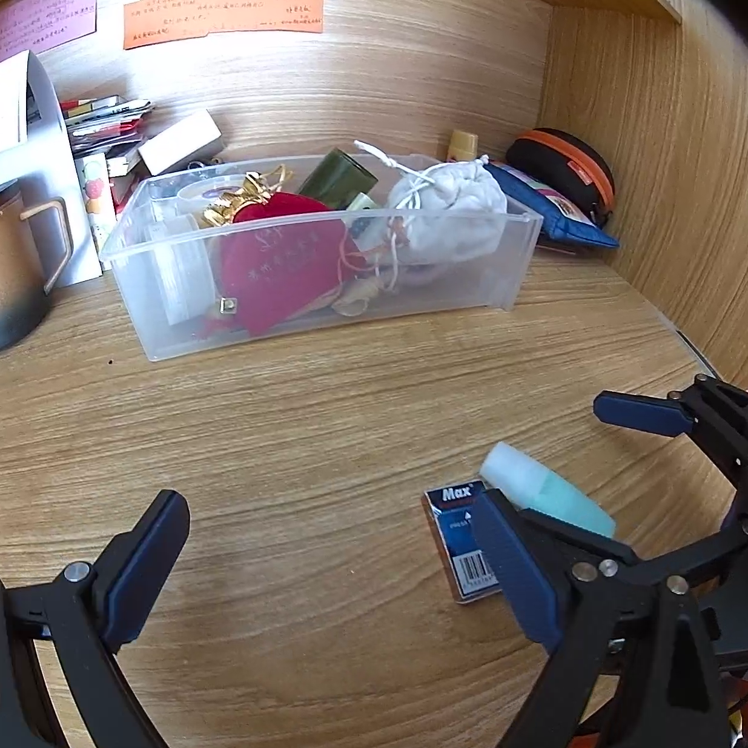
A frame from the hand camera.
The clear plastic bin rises 2.9 inches from the table.
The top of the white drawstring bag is 3.7 inches above the table.
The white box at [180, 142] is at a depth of 10.0 inches.
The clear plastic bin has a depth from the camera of 6.7 inches.
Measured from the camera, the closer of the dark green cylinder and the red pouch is the red pouch.
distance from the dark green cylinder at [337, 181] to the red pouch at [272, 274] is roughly 3.7 inches
